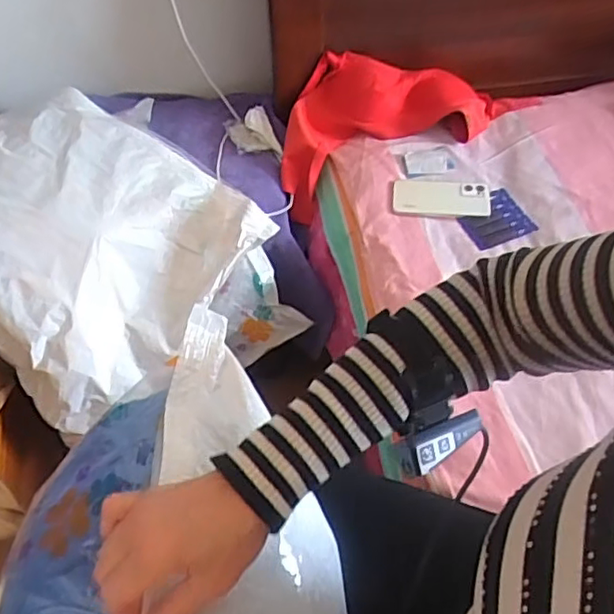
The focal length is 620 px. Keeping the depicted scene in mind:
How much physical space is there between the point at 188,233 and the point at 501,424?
558 millimetres

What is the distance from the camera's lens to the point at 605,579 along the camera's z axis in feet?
0.914

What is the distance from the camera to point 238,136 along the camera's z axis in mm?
1134

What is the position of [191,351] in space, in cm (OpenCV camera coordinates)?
(-10.3, 4.0, 55.3)

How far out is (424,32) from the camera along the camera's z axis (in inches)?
41.46

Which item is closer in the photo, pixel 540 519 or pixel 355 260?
pixel 540 519

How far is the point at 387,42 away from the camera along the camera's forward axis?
1.063 metres

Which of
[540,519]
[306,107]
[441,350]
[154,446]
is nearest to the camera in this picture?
[540,519]

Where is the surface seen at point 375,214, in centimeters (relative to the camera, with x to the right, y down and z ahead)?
(11.0, -14.9, 99.6)

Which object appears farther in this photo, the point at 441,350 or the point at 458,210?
the point at 458,210

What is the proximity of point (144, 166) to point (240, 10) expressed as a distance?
0.292 meters

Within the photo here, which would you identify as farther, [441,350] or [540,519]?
[441,350]

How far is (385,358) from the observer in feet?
1.465

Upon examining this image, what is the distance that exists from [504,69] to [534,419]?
725 millimetres

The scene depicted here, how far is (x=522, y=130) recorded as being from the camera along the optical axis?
3.578 ft

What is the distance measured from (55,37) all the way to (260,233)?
0.650 m

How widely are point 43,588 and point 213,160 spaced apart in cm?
79.7

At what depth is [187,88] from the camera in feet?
4.144

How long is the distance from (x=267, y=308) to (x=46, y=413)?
14.91 inches

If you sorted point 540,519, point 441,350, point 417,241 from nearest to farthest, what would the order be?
point 540,519 → point 441,350 → point 417,241

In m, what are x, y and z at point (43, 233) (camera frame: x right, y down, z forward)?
(-0.400, -0.112, 0.939)

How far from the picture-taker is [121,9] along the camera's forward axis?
1103mm

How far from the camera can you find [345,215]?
1.021 metres
